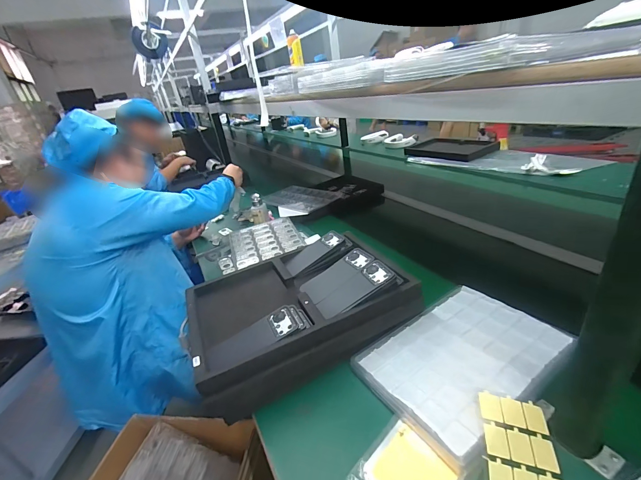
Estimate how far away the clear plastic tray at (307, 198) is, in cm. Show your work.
Opposite edges: (263, 198), (341, 194)
Actual size ≈ 34.3 cm
Size in pixels = √((341 - 263)² + (198 - 194)²) = 78 px
Focal length ≈ 310 px
Distance = focal length · actual size / size in pixels = 310 · 34.3 / 78 = 136.3 cm
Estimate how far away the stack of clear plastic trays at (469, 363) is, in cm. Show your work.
Opposite edges: (441, 456), (565, 333)
Actual size ≈ 30.4 cm
Size in pixels = √((565 - 441)² + (456 - 333)²) = 175 px
Distance = focal length · actual size / size in pixels = 310 · 30.4 / 175 = 53.9 cm
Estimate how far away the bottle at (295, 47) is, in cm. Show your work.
Opposite edges: (291, 28), (297, 66)
Actual size ≈ 19.3 cm
Size in pixels = √((297 - 291)² + (66 - 28)²) = 38 px
Distance = focal length · actual size / size in pixels = 310 · 19.3 / 38 = 157.4 cm
